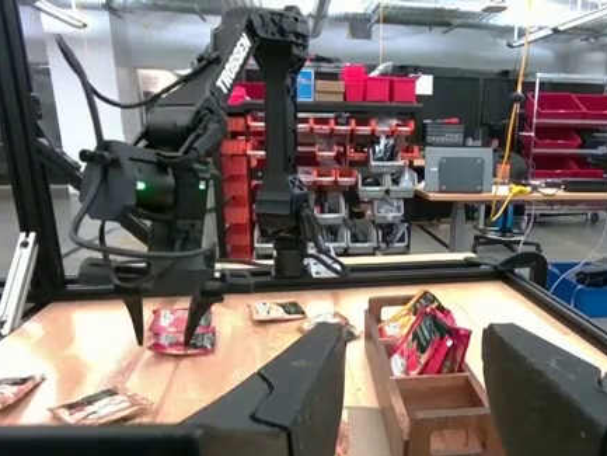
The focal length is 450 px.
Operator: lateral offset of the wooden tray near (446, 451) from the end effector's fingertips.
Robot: right 4.5 centimetres
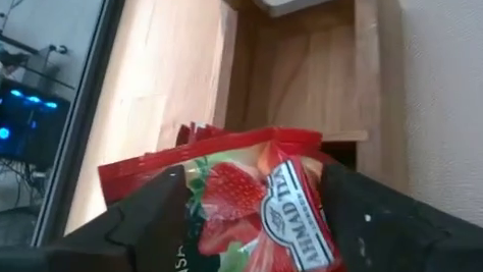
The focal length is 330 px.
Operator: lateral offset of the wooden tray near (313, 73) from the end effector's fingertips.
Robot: right 4.2 centimetres
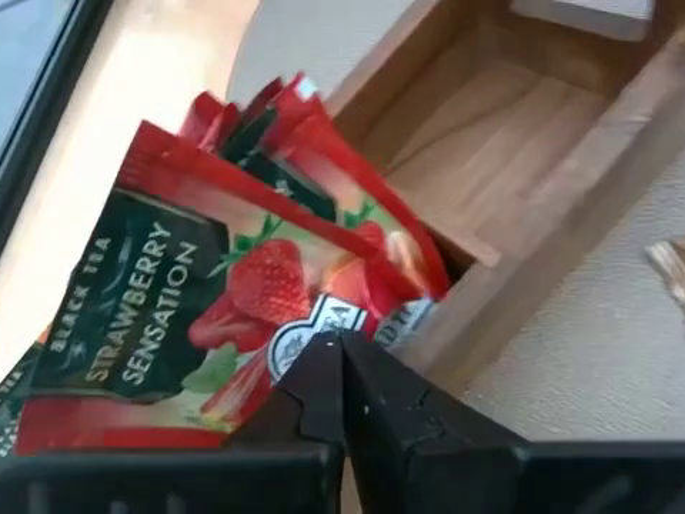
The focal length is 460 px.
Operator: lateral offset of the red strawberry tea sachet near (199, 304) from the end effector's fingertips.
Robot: left 3.0 centimetres
